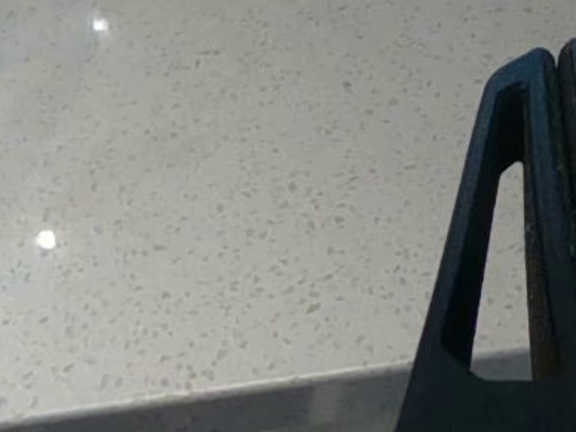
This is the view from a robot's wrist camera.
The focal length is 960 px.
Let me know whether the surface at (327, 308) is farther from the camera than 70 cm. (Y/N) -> N
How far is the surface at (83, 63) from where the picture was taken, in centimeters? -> Approximately 49.4 cm
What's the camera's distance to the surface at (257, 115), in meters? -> Approximately 0.444 m
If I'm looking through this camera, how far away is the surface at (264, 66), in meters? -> Approximately 0.462 m
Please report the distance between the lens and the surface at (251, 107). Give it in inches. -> Approximately 17.6 in
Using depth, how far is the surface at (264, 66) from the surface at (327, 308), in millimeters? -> Approximately 140 mm
